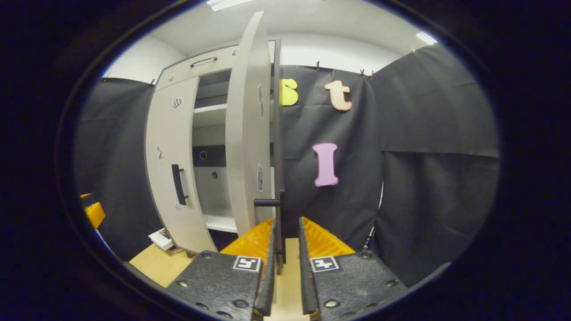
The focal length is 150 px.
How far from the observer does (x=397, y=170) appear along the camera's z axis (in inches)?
17.65

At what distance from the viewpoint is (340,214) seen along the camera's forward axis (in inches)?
21.43

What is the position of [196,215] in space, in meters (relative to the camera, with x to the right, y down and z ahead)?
(-0.164, 0.106, 0.206)

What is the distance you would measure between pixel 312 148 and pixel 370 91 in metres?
0.440

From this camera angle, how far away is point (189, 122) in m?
0.185

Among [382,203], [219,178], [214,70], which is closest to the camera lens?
[214,70]

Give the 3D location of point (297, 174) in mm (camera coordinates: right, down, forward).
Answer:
(41, 44, 517)

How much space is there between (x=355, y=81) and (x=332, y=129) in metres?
0.310

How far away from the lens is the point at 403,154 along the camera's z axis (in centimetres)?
41.2

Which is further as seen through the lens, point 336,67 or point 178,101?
point 336,67

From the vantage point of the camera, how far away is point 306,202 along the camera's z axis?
52.9 cm

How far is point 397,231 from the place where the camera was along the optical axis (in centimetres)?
41.9

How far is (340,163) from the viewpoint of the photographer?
518 mm

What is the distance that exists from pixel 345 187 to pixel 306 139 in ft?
0.891

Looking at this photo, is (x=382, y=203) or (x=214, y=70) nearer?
(x=214, y=70)

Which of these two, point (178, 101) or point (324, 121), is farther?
point (324, 121)

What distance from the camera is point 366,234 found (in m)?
0.570

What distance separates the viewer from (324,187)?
20.74 inches

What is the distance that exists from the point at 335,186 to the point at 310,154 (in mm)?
176

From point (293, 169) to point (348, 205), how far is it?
0.970 feet

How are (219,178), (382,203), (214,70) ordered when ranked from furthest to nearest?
(382,203)
(219,178)
(214,70)

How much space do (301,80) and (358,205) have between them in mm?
647

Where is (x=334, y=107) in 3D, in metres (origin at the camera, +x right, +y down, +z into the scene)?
(0.190, -0.252, 0.494)
